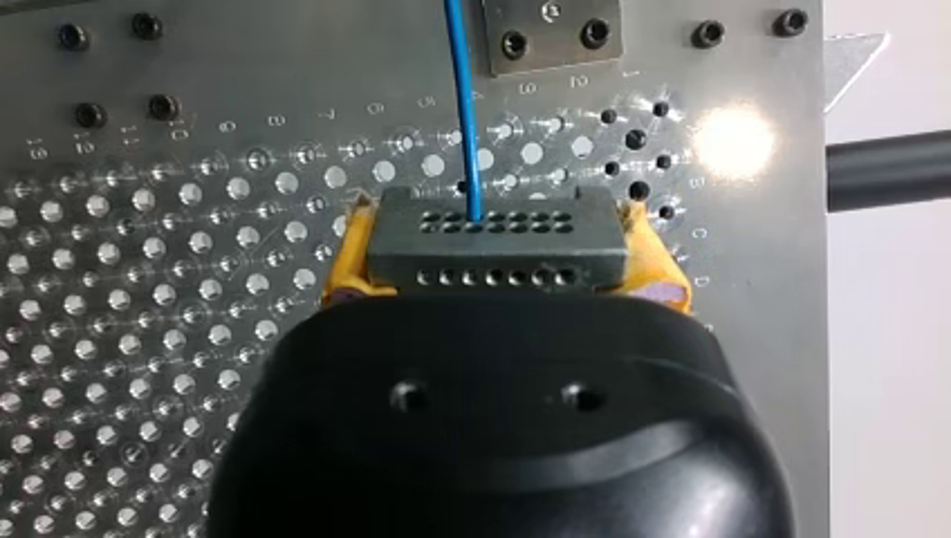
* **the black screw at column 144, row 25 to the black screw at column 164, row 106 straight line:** 3 cm
